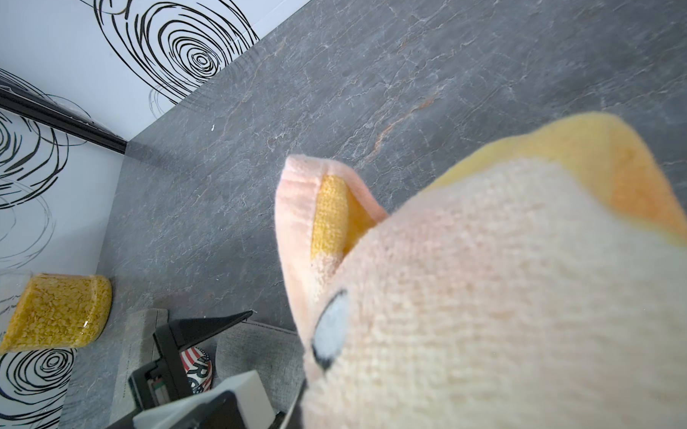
Compared with the surface at column 58, row 33, is the surface at column 439, row 249 farther from the camera?
Answer: no
What's the distance between the surface at column 439, row 249 and the surface at column 278, row 232?
Answer: 6.4 cm
How far apart, point to point, are the surface at column 210, row 4 and the surface at column 326, row 112?
Answer: 34.3 cm
